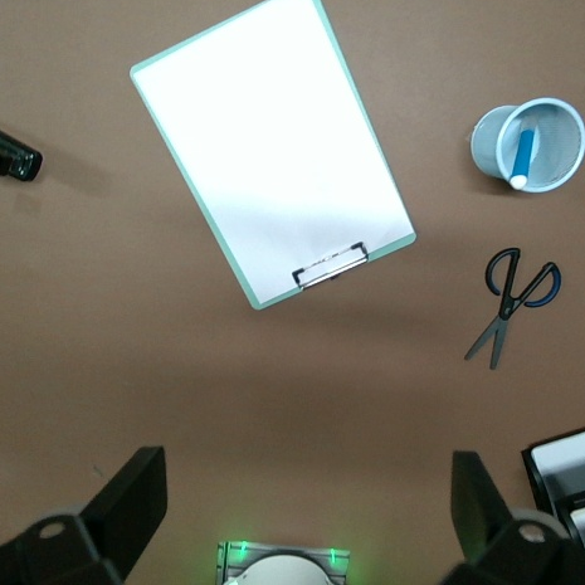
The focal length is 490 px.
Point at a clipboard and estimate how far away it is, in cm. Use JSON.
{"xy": [254, 103], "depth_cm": 54.5}
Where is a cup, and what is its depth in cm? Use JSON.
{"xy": [559, 141], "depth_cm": 51.2}
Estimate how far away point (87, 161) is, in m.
0.558
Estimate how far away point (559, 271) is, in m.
0.613
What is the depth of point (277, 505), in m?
0.700
